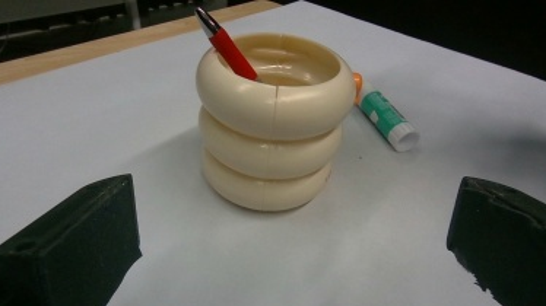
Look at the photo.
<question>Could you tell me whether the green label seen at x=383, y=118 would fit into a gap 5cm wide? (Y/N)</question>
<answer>Y</answer>
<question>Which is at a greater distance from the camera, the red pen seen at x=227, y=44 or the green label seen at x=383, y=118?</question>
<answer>The green label</answer>
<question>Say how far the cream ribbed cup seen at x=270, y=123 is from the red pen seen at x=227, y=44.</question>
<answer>5.9cm</answer>
